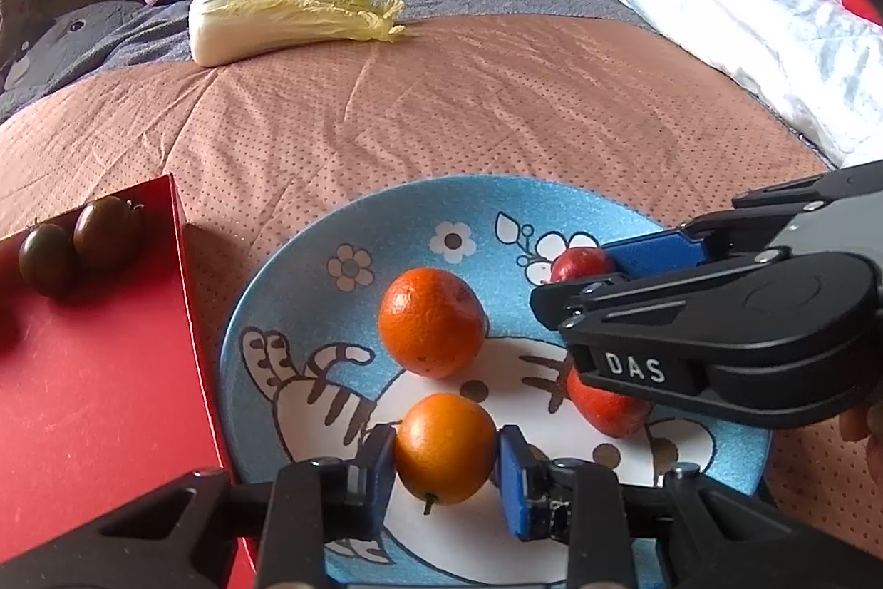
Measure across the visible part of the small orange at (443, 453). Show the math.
Real size ≈ 3.2 cm
Edges: (441, 505), (447, 393)
Size in the image = √((447 - 441)² + (505 - 393)²) = 112 px
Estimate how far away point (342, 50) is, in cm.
43.9
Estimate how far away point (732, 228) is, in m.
0.174
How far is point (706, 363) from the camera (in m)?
0.100
